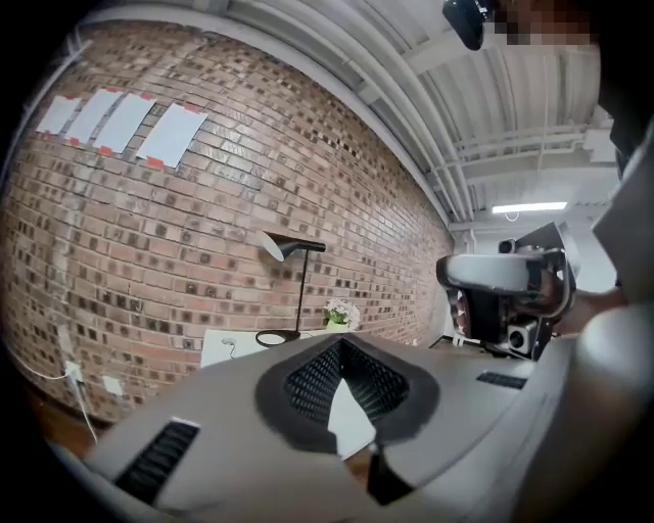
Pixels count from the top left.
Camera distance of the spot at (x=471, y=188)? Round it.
7 ft or so.
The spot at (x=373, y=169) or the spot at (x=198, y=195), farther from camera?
The farther one is the spot at (x=373, y=169).
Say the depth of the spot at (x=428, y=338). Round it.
Maybe 7 ft.
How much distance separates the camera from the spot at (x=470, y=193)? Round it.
It's roughly 7 ft from the lens.
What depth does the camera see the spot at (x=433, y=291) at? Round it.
The spot at (x=433, y=291) sits about 7 ft away.
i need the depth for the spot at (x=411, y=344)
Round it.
Estimated at 6 ft.
